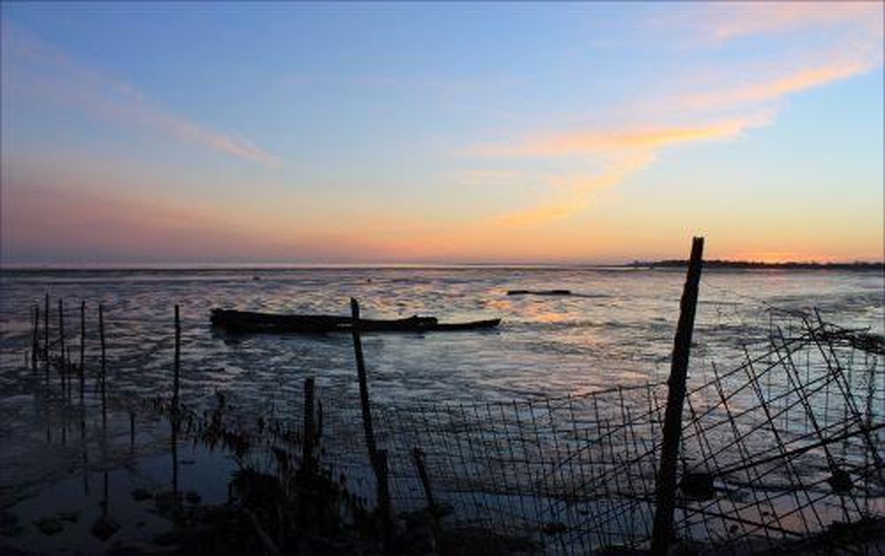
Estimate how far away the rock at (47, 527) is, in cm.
903.9
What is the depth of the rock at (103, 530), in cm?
902.3
